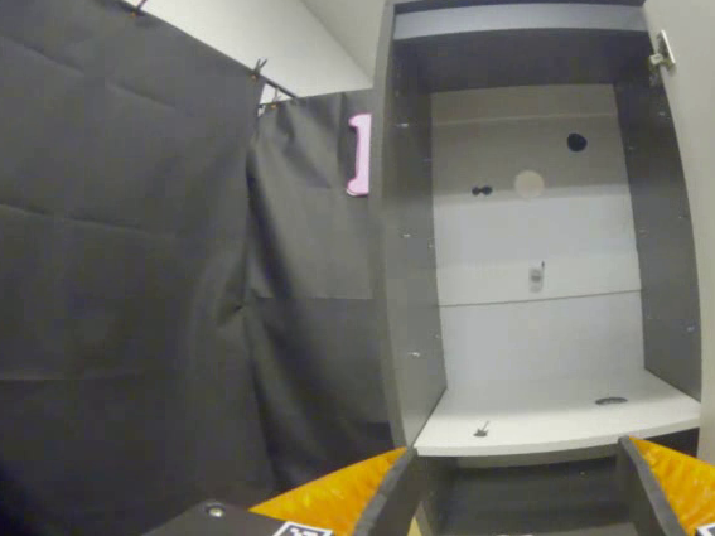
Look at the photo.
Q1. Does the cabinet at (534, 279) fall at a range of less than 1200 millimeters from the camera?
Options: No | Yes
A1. Yes

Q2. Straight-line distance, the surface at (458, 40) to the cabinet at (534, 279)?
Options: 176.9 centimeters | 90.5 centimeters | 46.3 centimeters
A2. 46.3 centimeters

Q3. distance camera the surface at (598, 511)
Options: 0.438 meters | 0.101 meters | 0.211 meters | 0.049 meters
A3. 0.438 meters

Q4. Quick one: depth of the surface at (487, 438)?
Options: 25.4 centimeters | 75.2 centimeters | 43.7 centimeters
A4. 43.7 centimeters

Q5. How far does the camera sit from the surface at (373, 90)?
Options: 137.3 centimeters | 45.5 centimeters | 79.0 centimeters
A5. 45.5 centimeters

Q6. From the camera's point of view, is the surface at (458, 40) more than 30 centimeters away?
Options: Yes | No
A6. Yes

